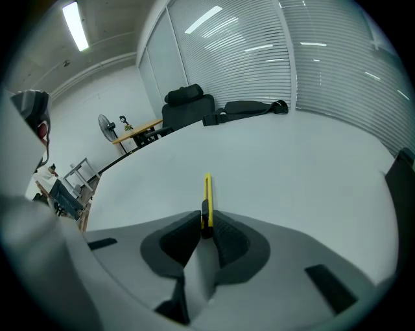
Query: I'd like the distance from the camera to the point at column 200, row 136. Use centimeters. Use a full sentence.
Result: The point at column 200, row 136 is at a depth of 34.0 cm.
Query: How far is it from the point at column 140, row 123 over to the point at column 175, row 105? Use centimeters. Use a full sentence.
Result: In the real scene, the point at column 140, row 123 and the point at column 175, row 105 are separated by 233.4 cm, point to point.
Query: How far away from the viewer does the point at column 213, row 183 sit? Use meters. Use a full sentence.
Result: The estimated depth of the point at column 213, row 183 from the camera is 0.159 m.
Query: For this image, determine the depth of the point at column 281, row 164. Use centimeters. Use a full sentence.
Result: From the lens, the point at column 281, row 164 is about 15.2 cm away.
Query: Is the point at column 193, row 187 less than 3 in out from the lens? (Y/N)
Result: N
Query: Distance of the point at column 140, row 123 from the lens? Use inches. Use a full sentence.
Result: The distance between the lens and the point at column 140, row 123 is 94.9 in.
